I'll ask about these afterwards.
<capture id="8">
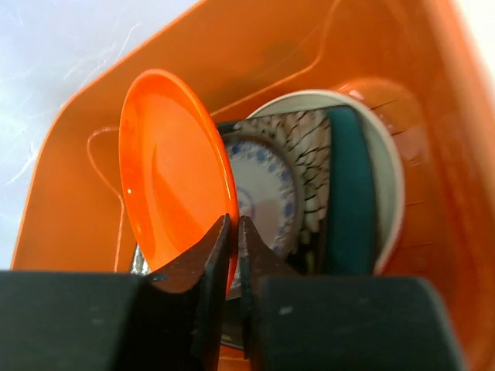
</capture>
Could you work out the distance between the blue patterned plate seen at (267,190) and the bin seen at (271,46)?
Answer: ~0.13 meters
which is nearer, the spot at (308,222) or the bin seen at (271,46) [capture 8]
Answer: the spot at (308,222)
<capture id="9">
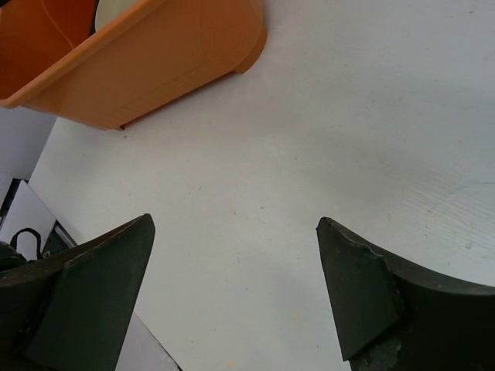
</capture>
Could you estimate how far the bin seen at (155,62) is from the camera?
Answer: ~0.35 meters
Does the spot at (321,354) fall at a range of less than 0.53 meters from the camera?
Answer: yes
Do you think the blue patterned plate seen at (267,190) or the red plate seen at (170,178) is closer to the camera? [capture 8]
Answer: the red plate
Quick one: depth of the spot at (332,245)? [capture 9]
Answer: ~0.13 meters
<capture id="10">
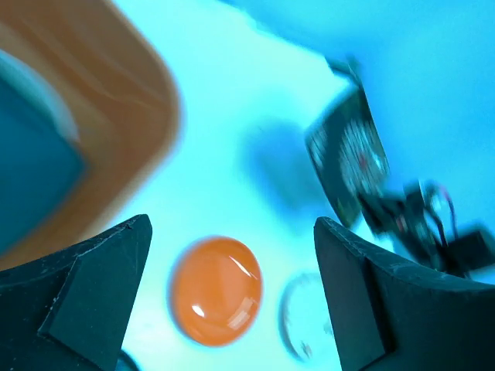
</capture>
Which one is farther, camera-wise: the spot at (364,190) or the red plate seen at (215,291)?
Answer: the spot at (364,190)
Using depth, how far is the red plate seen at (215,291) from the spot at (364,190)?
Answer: ~0.30 meters
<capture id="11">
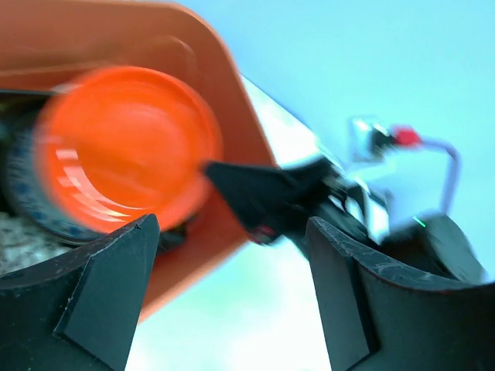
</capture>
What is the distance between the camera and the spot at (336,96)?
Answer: ~0.65 meters
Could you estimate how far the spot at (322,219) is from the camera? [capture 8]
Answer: ~0.22 meters
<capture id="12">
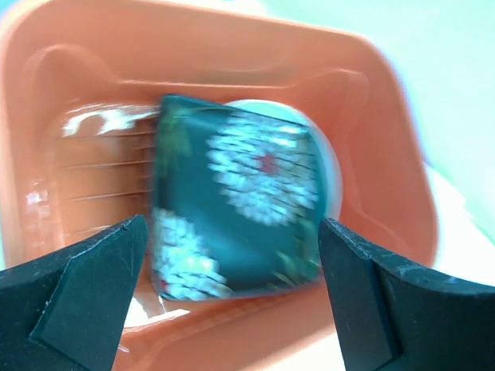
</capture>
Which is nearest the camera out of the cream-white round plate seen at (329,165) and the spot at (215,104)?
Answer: the spot at (215,104)
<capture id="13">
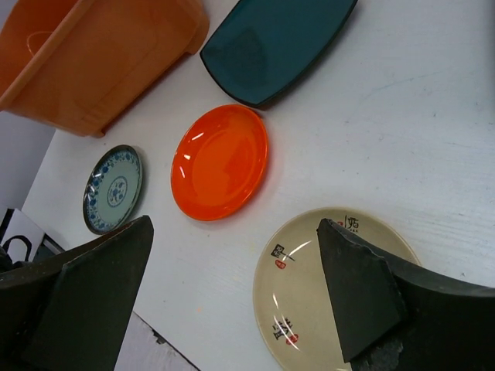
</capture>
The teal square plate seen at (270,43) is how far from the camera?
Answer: ~0.38 meters
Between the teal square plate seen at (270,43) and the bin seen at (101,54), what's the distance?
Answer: ~0.24 meters
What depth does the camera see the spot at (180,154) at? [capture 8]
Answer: ~0.20 meters
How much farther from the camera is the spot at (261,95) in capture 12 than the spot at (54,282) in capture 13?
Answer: 0.34 meters
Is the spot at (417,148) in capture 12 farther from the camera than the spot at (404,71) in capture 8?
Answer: yes
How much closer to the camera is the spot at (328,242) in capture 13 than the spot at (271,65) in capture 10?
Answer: 0.50 meters
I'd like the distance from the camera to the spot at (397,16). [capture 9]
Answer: ~0.32 meters
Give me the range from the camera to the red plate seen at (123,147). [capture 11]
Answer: ~0.28 meters
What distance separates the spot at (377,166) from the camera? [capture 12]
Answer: ~0.39 meters
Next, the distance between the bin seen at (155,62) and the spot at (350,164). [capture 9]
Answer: ~0.25 meters
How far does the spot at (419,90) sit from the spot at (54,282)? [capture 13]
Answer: ~0.31 meters
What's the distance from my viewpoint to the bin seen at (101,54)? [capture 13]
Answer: ~0.43 meters
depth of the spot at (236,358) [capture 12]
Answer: ~0.24 meters
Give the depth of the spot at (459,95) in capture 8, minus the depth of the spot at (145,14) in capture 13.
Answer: -0.27 meters
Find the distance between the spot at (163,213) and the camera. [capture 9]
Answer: ~0.44 meters
